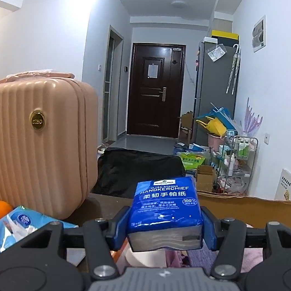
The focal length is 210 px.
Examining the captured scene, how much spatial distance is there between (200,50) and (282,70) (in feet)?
5.08

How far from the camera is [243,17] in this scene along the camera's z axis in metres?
2.21

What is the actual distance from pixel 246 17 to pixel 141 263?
115.70 inches

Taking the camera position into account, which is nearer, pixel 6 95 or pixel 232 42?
pixel 6 95

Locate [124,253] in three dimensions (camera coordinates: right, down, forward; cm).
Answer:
(-2.3, 11.0, 19.1)

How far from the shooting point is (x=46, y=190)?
0.29 metres

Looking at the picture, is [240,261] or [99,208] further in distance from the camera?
[99,208]

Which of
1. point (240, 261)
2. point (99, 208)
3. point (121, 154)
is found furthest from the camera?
point (121, 154)

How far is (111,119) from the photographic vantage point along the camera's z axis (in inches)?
151.41

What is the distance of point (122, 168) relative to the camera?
1143 mm

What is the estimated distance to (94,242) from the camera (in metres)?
0.08

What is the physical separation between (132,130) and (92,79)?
2191 millimetres

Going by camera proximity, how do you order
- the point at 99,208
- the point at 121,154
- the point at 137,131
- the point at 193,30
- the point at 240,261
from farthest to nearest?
the point at 137,131, the point at 193,30, the point at 121,154, the point at 99,208, the point at 240,261

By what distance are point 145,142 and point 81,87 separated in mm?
4035

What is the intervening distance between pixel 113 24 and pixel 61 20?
108.9 centimetres

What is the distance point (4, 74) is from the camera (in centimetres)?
254.7

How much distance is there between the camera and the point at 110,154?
3.847ft

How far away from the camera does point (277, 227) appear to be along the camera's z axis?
0.260 ft

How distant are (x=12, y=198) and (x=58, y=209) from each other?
107mm

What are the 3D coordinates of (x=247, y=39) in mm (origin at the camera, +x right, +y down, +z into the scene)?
(1220, -1347, 2092)

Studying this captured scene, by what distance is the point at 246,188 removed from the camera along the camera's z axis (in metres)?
1.82

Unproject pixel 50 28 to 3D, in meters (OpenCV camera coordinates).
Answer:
(-1.348, -1.626, 2.316)

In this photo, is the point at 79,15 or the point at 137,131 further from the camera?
the point at 137,131
